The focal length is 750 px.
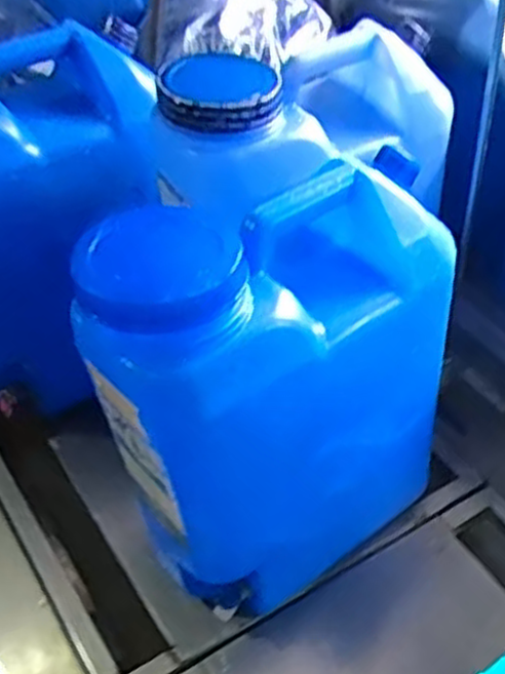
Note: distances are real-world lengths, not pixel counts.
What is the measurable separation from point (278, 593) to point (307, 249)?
14.94 inches

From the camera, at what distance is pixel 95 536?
37.56 inches

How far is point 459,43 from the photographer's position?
102.4 centimetres

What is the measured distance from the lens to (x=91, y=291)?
1.845 feet

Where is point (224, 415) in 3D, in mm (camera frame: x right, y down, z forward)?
(-20, 63, 581)

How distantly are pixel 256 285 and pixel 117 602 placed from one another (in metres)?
0.48

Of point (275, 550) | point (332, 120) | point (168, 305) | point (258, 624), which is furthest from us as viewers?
point (332, 120)

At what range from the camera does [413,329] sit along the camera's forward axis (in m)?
0.68

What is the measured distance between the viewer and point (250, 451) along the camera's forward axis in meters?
0.62

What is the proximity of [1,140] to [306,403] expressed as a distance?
44.0 centimetres

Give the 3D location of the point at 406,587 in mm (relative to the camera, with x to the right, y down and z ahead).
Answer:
(177, 289, 813)

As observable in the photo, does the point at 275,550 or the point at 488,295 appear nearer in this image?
the point at 275,550

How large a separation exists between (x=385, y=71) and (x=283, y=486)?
49.4 cm

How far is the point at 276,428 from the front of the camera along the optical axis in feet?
2.00

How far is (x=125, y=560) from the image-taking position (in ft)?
3.01

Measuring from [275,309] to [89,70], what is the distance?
0.47 metres

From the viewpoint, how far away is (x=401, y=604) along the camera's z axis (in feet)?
2.62

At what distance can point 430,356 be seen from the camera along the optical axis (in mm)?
722

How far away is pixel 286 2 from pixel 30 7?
0.35m

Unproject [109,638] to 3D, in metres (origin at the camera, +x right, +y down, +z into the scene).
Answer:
(-0.166, 0.351, 0.850)

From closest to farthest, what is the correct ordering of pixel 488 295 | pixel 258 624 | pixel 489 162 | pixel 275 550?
1. pixel 275 550
2. pixel 258 624
3. pixel 489 162
4. pixel 488 295

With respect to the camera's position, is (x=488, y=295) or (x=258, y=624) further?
(x=488, y=295)
